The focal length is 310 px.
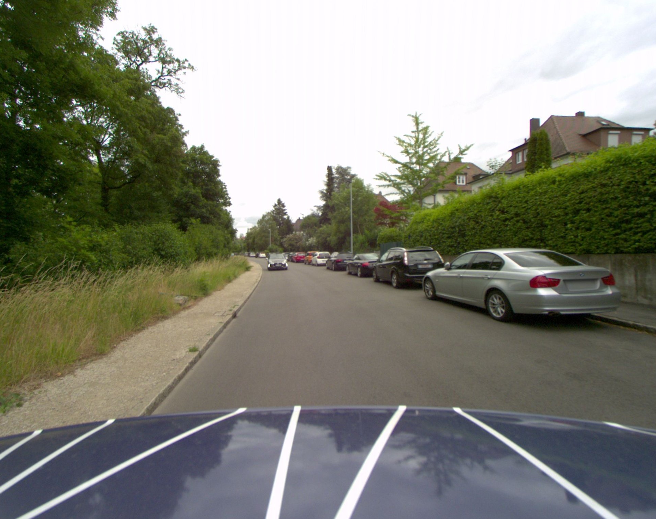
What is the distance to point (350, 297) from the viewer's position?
1089 centimetres

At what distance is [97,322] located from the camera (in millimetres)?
4975

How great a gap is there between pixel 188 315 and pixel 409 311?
572cm

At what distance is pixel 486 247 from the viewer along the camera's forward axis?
12128mm

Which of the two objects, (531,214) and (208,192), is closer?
(531,214)

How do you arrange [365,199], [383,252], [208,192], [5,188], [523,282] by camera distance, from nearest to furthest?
1. [523,282]
2. [5,188]
3. [383,252]
4. [208,192]
5. [365,199]

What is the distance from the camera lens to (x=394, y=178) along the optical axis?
108ft

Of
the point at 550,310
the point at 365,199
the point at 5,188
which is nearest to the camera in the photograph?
the point at 550,310

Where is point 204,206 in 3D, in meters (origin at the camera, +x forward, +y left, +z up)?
(24.62, 10.32, 4.36)

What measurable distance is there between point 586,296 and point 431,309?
3292 mm

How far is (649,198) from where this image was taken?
7120 millimetres

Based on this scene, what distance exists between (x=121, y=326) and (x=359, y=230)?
3223 centimetres

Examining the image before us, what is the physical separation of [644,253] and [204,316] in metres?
9.87

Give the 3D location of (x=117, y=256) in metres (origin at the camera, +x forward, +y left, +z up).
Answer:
(9.12, 6.64, 0.09)

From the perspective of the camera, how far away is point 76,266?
6.64m

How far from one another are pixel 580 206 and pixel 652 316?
3.80m

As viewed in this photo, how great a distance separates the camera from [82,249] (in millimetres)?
6867

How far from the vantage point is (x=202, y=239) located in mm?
19098

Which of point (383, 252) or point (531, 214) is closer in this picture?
point (531, 214)

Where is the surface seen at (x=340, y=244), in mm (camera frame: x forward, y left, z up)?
(37677, -1206, 1833)

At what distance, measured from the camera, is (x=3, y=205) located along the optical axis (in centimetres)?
773

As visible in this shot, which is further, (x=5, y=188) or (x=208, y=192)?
(x=208, y=192)

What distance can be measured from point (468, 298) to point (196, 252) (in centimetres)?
1479
